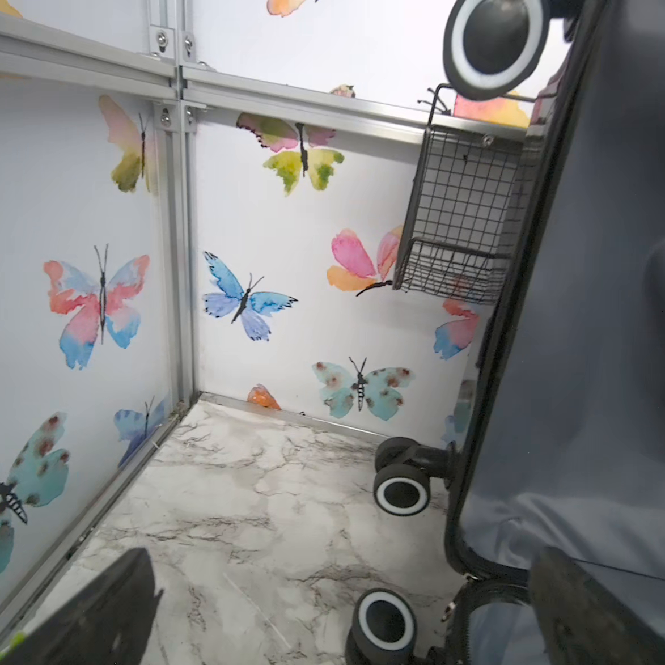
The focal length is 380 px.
[INFO] gripper advance to level with the white-rimmed wheel located at (401,483) (m): 0.20
[INFO] the white-rimmed wheel located at (401,483) horizontal offset from tool tip (m): right: 0.06
